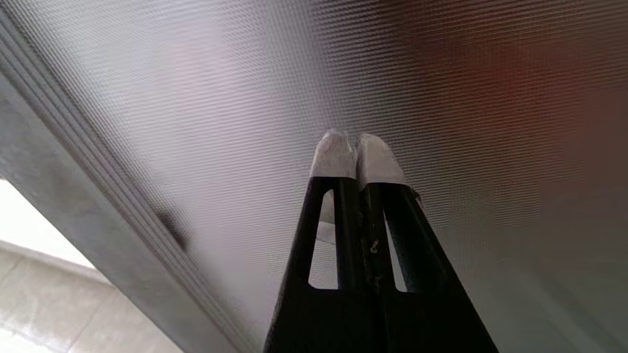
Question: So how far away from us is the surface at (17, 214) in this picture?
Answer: The depth is 1735 millimeters.

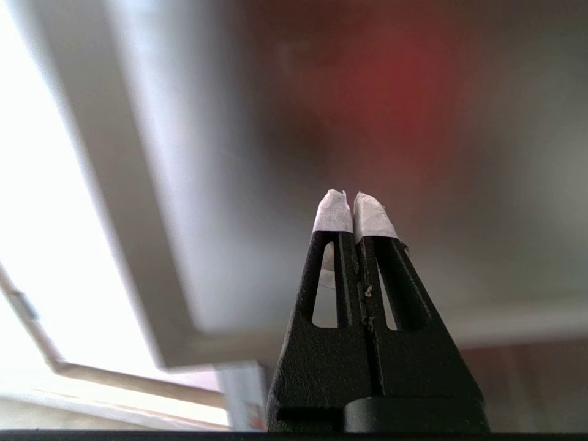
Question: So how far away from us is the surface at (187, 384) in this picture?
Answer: The depth is 1102 millimeters.

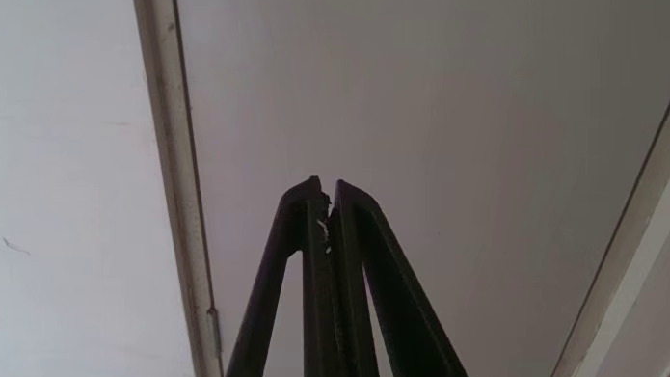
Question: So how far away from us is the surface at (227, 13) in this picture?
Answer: The depth is 635 millimeters.

